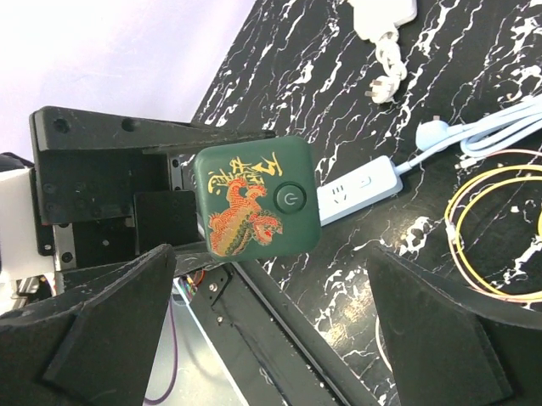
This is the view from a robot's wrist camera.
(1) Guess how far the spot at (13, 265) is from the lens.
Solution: about 17.7 cm
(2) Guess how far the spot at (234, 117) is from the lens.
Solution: about 64.4 cm
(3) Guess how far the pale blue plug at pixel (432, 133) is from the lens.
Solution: about 36.8 cm
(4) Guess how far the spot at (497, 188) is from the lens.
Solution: about 34.2 cm
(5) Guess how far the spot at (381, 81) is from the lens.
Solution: about 42.2 cm
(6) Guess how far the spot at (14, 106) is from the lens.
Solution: about 59.9 cm
